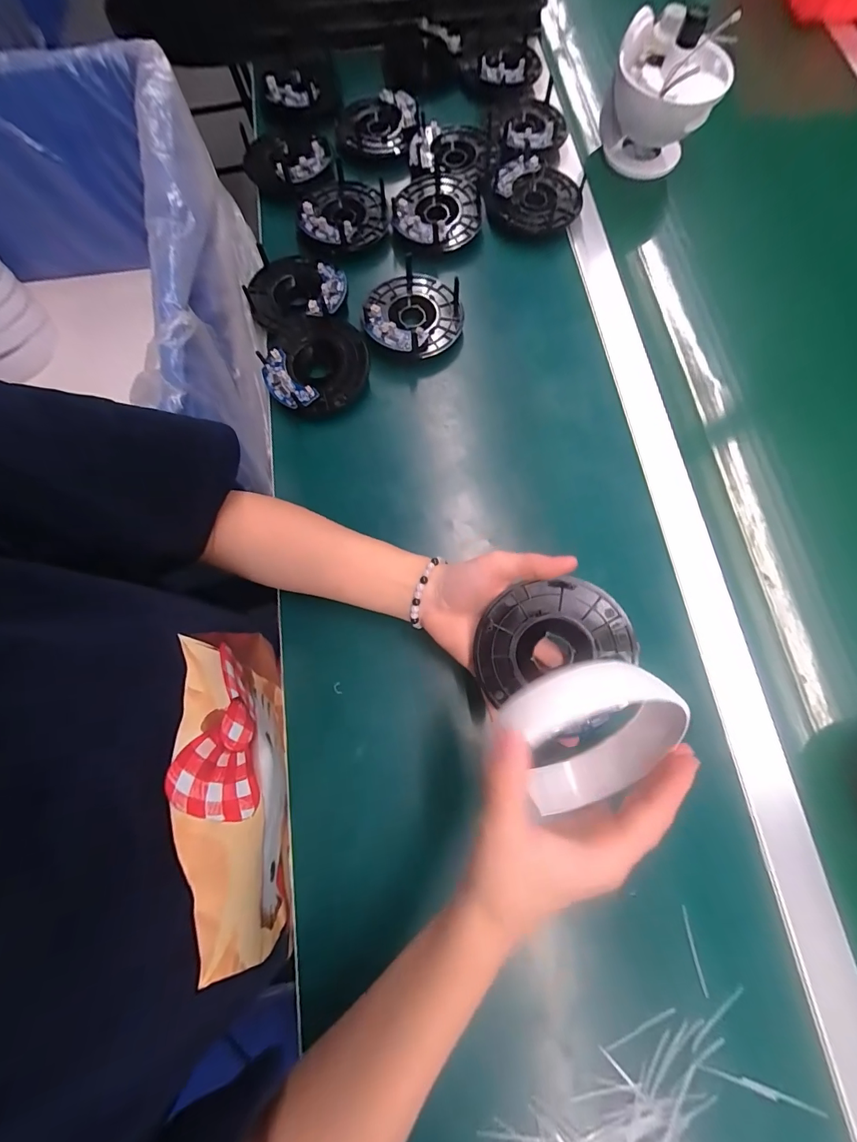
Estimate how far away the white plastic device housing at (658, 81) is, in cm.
47.1
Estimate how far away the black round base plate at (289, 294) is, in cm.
43.0
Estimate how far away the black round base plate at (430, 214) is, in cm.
46.5
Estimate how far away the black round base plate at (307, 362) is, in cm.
41.4
